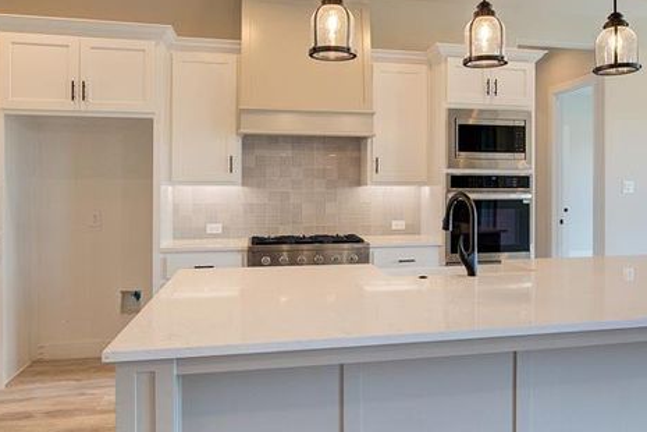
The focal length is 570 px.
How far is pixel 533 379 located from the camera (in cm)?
212

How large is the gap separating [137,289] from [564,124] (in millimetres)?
4801

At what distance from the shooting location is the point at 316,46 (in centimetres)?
226

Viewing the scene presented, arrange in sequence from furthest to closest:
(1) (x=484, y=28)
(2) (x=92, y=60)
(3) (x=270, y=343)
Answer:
(2) (x=92, y=60)
(1) (x=484, y=28)
(3) (x=270, y=343)

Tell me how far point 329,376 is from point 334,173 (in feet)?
9.48

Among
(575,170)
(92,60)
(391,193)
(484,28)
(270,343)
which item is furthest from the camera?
(575,170)

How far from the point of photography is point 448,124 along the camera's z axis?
4322mm

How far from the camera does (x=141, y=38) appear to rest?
13.4 ft

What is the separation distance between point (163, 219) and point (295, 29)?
1690 mm

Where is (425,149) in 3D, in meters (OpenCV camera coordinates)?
(0.84, -0.55, 4.58)

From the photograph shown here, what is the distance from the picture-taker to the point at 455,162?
4327 millimetres

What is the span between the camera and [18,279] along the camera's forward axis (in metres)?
4.30

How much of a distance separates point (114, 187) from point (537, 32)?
3.82m

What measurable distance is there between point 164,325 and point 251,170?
2972mm

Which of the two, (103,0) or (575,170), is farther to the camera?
(575,170)

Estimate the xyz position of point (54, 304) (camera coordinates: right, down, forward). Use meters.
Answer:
(-2.01, 0.66, 4.66)

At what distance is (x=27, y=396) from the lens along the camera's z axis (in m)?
3.91

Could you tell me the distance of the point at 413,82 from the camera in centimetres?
453

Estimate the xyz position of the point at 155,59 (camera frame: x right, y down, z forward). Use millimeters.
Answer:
(-1157, -1106, 4090)

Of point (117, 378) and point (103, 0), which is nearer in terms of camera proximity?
point (117, 378)

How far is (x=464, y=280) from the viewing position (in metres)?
2.39

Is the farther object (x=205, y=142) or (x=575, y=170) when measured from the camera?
(x=575, y=170)

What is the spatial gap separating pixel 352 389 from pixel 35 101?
313 cm
